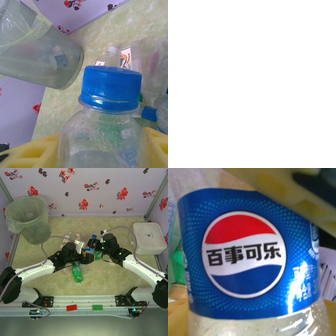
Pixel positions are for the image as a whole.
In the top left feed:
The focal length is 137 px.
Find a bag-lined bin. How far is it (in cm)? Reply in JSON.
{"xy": [31, 52], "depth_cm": 39.6}
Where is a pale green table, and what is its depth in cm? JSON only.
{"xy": [154, 21], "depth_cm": 36.2}
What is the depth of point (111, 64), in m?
0.357
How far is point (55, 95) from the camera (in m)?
0.588
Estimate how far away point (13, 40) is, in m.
0.347
